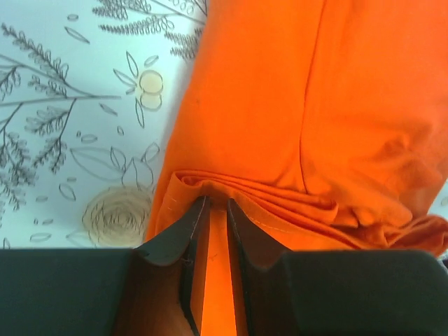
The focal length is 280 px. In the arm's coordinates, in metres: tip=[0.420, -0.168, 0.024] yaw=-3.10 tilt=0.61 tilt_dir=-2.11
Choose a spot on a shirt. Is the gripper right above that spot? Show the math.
Shirt: at (280, 106)
Where the gripper would land: (216, 203)
Gap right in the image ≈ 0.035 m
Gap up in the image ≈ 0.051 m
Image right, in the arm's axes = (cos(yaw), sin(yaw)) = (cos(-3.10), sin(-3.10)) = (-0.999, -0.042)
Image up, in the arm's axes = (-sin(yaw), cos(yaw)) = (0.042, -0.999)
Move = gap right × image right + gap up × image up = 0.035 × (-0.999, -0.042) + 0.051 × (0.042, -0.999) = (-0.033, -0.052) m
Target = tip + move = (0.420, -0.168) + (-0.033, -0.052) = (0.387, -0.220) m
Distance to move = √((-0.033)² + (-0.052)²) = 0.062 m
Lined up (within 0.02 m)? 0.062 ≥ 0.02, so no
